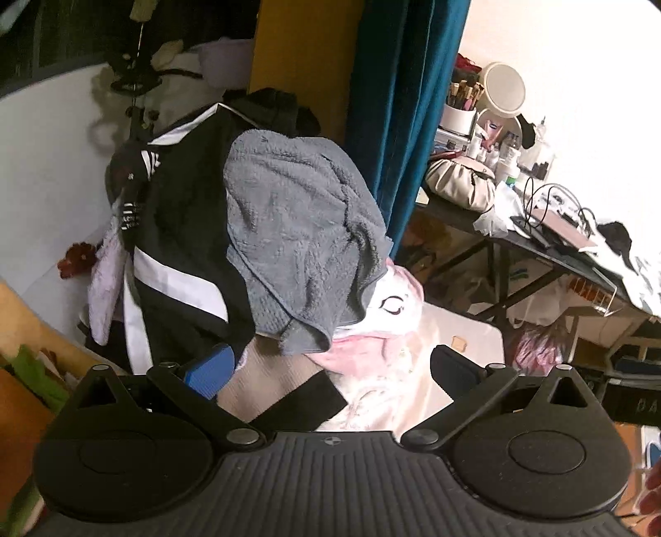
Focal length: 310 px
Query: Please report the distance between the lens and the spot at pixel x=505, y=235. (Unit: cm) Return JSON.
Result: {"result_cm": 64.8}
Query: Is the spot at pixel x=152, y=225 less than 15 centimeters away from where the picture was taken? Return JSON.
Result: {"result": false}
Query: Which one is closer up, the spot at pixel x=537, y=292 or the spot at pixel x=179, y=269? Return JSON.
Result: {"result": "spot at pixel x=179, y=269"}
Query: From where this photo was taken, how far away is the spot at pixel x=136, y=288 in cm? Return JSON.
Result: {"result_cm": 34.9}
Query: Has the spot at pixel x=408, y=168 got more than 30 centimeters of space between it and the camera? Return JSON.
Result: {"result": true}
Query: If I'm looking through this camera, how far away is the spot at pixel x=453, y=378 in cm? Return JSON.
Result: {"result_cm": 11.2}
